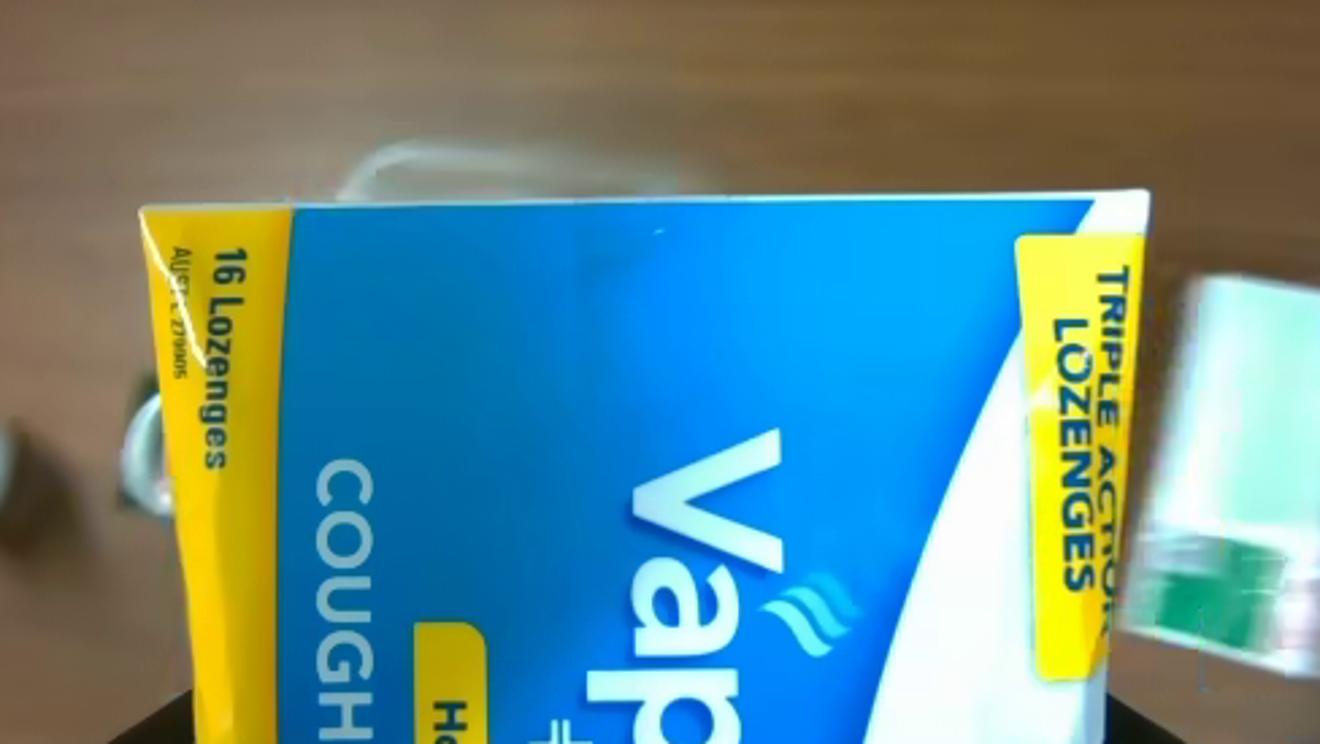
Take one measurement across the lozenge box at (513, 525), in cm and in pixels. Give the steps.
Physical size ≈ 7.4 cm
Opposite edges: (176, 531), (1123, 516)
Size in pixels = √((1123 - 176)² + (531 - 516)²) = 947 px
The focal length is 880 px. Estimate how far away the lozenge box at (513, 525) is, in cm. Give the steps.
Distance from the camera = focal length × physical size / size in pixels = 880 × 7.4 / 947 = 6.9 cm
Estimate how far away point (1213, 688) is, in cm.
29.4
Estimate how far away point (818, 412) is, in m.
0.067
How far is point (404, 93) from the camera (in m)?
0.420
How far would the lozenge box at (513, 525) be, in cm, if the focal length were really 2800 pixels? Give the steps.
Distance from the camera = focal length × physical size / size in pixels = 2800 × 7.4 / 947 = 21.9 cm
